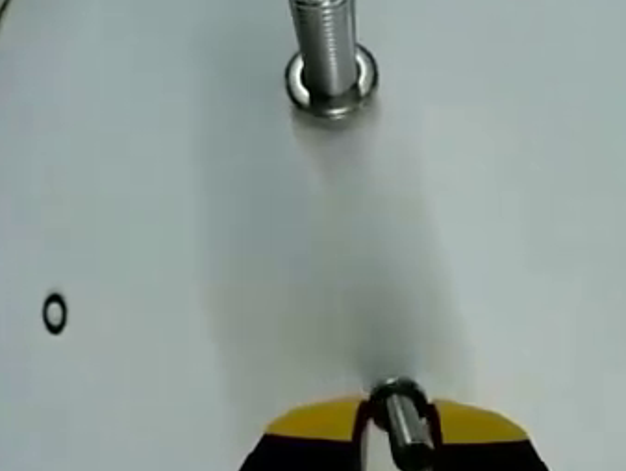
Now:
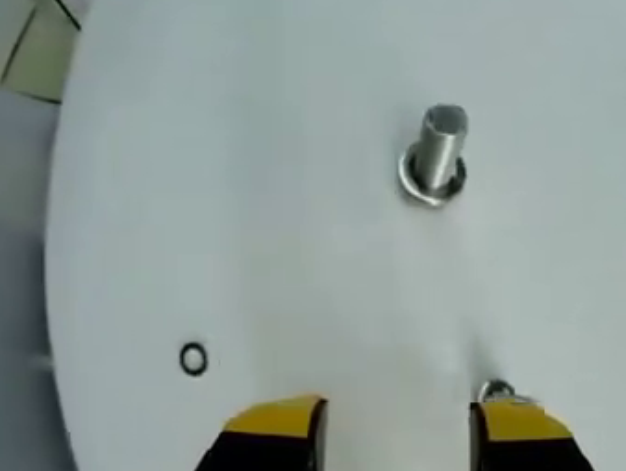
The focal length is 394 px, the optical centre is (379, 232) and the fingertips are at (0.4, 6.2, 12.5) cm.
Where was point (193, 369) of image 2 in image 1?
[55, 325]
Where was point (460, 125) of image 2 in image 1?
out of view
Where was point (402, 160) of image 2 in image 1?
[295, 64]
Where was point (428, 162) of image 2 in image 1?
[312, 54]
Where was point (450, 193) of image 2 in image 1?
[355, 105]
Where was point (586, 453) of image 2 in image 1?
[541, 455]
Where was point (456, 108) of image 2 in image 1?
out of view
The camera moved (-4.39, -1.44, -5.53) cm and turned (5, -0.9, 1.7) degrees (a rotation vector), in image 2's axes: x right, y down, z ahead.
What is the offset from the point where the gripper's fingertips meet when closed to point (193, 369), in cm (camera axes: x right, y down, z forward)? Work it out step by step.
In image 1: (55, 325)
Lens distortion: too large to triangulate
Depth by eye ≈ 18.4 cm
Right of the camera ≈ -9.9 cm
Down from the camera ≈ 7.3 cm
From the fingertips = (right, down, depth) - fingertips = (-9.9, 7.3, 18.4) - (0.4, 6.2, 12.5) = (-10.3, 1.1, 5.9) cm
Between the fingers? no
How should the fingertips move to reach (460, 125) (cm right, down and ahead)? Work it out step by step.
In image 1: out of view, so can't triangulate
Depth by eye ≈ 15.4 cm
Right of the camera ≈ 3.3 cm
Down from the camera ≈ -4.4 cm
From the fingertips = (right, down, depth) - fingertips = (3.3, -4.4, 15.4) - (0.4, 6.2, 12.5) = (2.9, -10.6, 2.9) cm
Between the fingers? no
